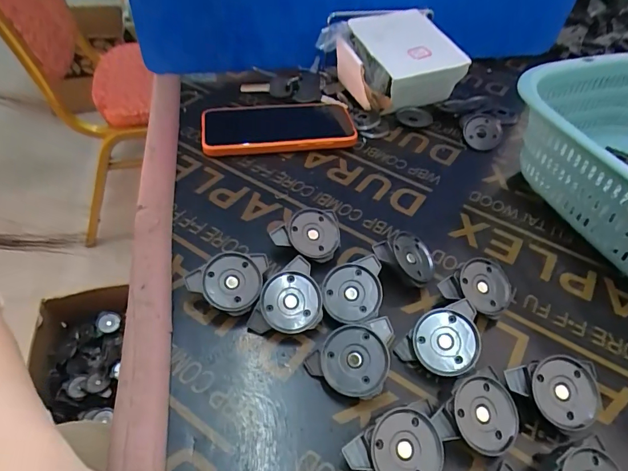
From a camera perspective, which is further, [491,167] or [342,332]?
[491,167]

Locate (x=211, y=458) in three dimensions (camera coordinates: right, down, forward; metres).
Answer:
(-0.059, 0.127, 0.233)

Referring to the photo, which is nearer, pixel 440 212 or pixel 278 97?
pixel 440 212

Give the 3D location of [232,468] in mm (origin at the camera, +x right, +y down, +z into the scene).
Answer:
(-46, 131, 230)

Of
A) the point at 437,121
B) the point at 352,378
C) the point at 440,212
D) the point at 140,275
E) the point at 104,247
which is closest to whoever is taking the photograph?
the point at 352,378

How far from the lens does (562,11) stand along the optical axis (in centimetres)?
59.3

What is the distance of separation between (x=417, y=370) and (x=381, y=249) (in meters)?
0.09

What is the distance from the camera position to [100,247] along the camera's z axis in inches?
51.69

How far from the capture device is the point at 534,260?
35.6 cm

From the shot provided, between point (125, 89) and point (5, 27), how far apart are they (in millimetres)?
278

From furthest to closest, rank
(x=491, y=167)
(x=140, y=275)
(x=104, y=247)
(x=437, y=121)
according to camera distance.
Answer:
1. (x=104, y=247)
2. (x=437, y=121)
3. (x=491, y=167)
4. (x=140, y=275)

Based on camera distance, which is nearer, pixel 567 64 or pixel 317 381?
pixel 317 381

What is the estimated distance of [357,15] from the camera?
1.689 feet

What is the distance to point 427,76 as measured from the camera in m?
0.47

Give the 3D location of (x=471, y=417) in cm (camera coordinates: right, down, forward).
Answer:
(9.2, 10.6, 24.1)

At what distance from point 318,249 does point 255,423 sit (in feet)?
0.45

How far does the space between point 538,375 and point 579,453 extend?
0.150 feet

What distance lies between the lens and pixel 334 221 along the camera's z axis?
1.145 ft

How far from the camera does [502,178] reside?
44.2 cm

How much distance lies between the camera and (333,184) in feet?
1.34

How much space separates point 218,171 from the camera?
0.41 metres

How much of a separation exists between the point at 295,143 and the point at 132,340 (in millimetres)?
251

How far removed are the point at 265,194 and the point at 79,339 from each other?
0.65 m
